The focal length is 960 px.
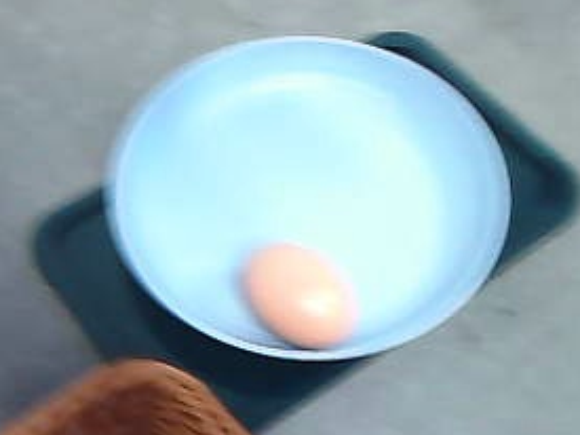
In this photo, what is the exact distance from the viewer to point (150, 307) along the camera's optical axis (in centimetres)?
48.6

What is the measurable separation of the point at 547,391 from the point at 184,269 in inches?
7.51

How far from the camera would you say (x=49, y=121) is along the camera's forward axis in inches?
22.18

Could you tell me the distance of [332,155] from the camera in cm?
54.6

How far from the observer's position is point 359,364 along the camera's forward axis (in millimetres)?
474

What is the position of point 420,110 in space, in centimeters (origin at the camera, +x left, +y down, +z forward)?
(-7.3, -6.0, 55.0)

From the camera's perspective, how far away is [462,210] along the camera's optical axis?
1.697 ft

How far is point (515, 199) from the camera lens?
0.533m

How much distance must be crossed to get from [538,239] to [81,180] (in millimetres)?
253

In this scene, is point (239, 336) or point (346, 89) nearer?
point (239, 336)

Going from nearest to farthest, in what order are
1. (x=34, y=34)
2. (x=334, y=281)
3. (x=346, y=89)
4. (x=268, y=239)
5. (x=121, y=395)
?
1. (x=121, y=395)
2. (x=334, y=281)
3. (x=268, y=239)
4. (x=346, y=89)
5. (x=34, y=34)

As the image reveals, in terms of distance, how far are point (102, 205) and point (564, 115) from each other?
0.898 feet

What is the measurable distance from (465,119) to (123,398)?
0.252 metres

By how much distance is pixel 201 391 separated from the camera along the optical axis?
395 mm

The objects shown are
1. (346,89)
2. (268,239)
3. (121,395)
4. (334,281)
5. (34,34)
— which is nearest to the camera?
(121,395)

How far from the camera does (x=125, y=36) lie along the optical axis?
23.82 inches

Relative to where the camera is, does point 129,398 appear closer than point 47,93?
Yes

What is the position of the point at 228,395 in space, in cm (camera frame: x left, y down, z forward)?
(3.0, 8.7, 45.9)

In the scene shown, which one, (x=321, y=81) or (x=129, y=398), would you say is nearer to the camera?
(x=129, y=398)

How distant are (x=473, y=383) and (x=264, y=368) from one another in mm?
103

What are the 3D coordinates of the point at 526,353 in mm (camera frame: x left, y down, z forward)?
(-118, 68, 482)

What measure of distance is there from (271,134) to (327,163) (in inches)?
1.51

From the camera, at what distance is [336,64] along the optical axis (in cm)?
56.7
